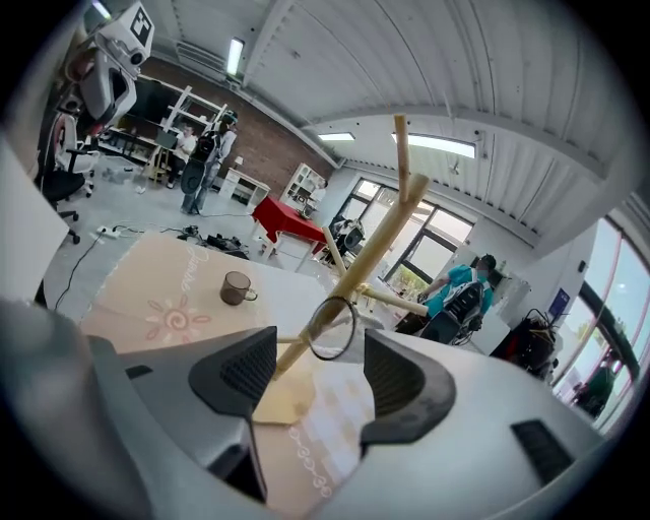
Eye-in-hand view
Determine whether point (419, 285) or point (353, 216) is closer to the camera.
Point (419, 285)
What distance is point (265, 130) from the camera at? Roughly is fine.
3.3 m
Would you say the mug tree near (382, 250) is behind point (364, 139), depth-wise, from the camera's view? Reply YES or NO.
NO
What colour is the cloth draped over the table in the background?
The cloth is red.
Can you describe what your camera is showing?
My gripper is in front of a wooden stand with pegs on a table that also holds a mug, with people and furniture in a large room behind it.
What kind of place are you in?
A workshop or lab-like indoor space
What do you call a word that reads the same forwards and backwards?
A palindrome
How far into the scene is point (222, 178), counting from the camera? Roughly is fine.
3.4 m
